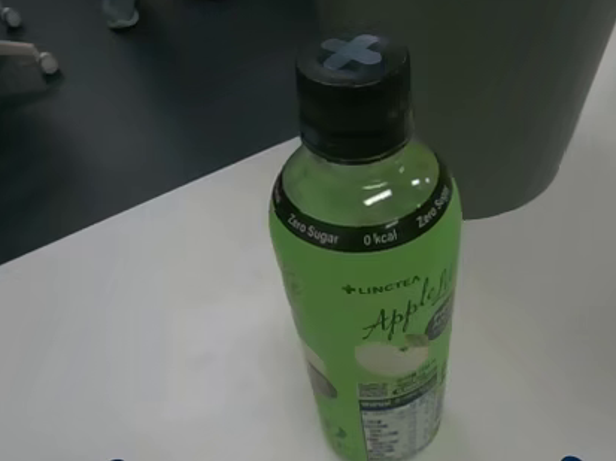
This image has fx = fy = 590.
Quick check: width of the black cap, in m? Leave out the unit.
0.029
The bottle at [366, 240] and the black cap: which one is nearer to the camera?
black cap
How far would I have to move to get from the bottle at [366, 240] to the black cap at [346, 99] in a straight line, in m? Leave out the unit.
0.040
